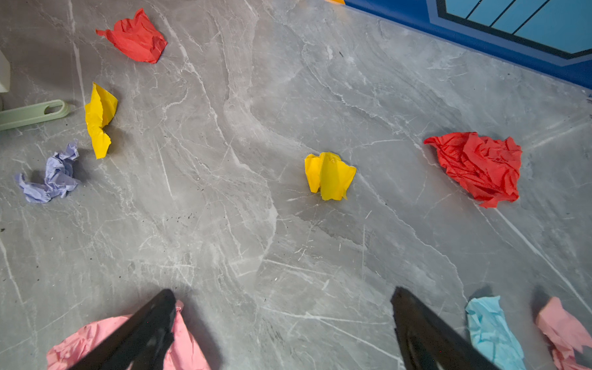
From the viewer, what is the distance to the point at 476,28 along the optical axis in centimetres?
35.5

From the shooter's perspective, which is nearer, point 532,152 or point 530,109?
point 532,152

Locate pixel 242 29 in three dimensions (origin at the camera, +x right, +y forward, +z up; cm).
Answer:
(-7.8, 30.7, 21.1)

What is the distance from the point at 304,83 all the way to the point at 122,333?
0.947 feet

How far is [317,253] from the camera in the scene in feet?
0.759

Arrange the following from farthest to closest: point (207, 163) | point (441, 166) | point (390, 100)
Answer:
point (390, 100), point (441, 166), point (207, 163)

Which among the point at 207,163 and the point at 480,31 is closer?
the point at 207,163

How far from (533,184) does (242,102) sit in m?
0.370

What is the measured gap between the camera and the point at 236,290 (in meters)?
0.212

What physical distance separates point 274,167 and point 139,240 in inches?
5.98

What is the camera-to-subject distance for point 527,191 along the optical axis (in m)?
0.286

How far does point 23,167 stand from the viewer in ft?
0.713

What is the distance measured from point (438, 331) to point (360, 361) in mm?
172

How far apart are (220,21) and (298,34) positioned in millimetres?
115

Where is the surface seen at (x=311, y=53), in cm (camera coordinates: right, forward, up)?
(2.1, 30.9, 17.6)

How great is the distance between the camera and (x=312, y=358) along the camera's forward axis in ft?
0.673

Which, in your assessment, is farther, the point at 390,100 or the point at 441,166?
the point at 390,100

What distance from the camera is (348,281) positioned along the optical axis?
0.748ft

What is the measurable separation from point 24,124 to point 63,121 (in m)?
0.039

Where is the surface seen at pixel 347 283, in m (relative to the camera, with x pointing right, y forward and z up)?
(0.050, 0.227, -0.091)

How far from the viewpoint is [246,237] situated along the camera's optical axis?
0.227 m

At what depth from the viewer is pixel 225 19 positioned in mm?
310

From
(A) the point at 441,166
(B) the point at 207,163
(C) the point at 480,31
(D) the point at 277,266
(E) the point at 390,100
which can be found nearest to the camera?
(D) the point at 277,266
